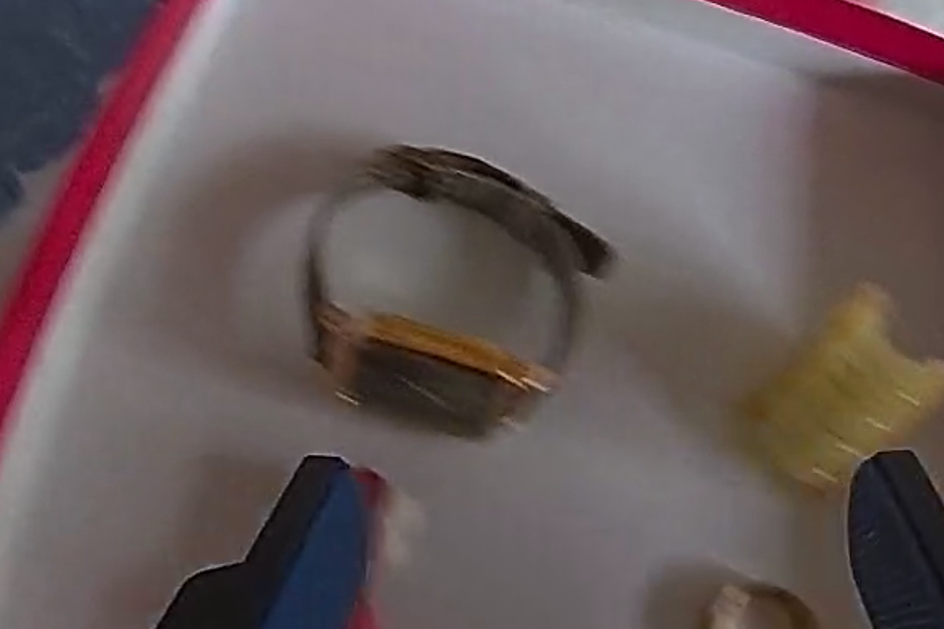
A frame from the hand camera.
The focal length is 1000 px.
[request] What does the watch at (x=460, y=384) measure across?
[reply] ~5.8 cm
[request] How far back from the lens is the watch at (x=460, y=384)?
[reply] ~17.9 cm
